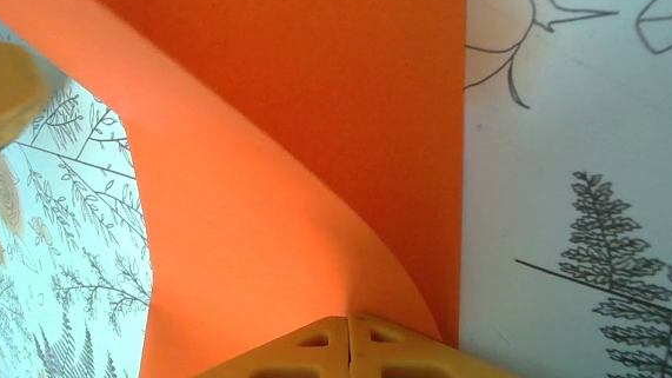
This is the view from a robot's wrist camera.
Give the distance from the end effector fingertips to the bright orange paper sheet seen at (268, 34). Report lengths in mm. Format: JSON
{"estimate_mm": 61}
